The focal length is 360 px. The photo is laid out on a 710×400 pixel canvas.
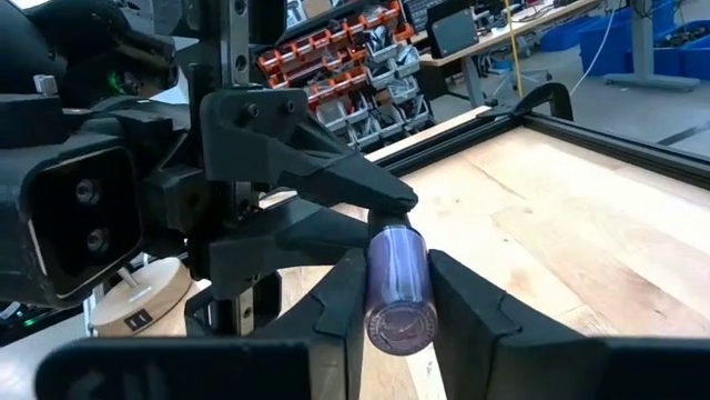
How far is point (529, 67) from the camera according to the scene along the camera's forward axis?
12.197ft

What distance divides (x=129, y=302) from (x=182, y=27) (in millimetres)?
503

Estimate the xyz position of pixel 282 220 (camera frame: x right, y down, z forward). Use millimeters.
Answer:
(-32, 8, 153)

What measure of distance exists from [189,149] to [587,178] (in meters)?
0.42

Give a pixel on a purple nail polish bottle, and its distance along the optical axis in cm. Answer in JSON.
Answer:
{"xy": [397, 283], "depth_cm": 8.6}

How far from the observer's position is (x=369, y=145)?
7.601 ft

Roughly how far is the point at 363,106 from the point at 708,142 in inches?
70.51

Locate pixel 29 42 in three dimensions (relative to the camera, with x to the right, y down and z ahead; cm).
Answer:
(-13.1, -6.4, 14.2)

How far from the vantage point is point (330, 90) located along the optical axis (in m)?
2.19

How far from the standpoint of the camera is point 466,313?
2.71 inches

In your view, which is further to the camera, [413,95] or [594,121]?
[594,121]

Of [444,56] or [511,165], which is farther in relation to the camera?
[444,56]

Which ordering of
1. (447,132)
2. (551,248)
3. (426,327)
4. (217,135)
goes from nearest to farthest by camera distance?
(426,327) → (217,135) → (551,248) → (447,132)

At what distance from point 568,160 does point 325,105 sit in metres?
1.96

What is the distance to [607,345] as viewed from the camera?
0.116 ft

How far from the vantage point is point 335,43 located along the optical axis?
2097 millimetres

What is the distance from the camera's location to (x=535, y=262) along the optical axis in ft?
1.05

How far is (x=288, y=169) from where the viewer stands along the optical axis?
0.428 feet
